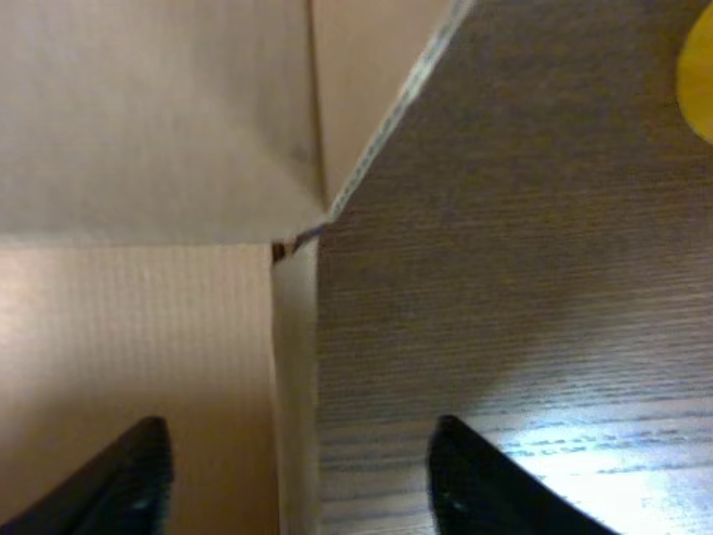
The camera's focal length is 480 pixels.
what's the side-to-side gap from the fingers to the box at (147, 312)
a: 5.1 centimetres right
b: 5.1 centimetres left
b

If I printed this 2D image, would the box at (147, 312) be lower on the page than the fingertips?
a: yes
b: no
b

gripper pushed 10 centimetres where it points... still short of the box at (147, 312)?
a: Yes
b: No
b

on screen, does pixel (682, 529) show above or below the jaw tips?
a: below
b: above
a

